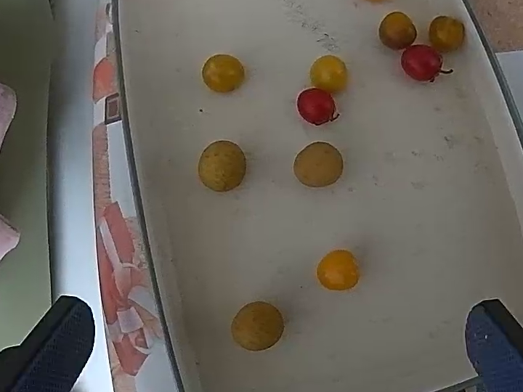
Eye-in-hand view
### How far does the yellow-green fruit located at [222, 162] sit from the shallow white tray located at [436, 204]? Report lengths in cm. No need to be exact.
From the shallow white tray located at [436, 204] to the yellow-green fruit located at [222, 162] it is 12 cm.

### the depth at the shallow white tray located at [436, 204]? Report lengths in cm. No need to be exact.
The distance from the camera to the shallow white tray located at [436, 204] is 24 cm.

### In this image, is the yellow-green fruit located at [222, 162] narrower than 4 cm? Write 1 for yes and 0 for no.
1

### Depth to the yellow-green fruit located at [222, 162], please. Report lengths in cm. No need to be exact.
The photo places the yellow-green fruit located at [222, 162] at a depth of 24 cm.

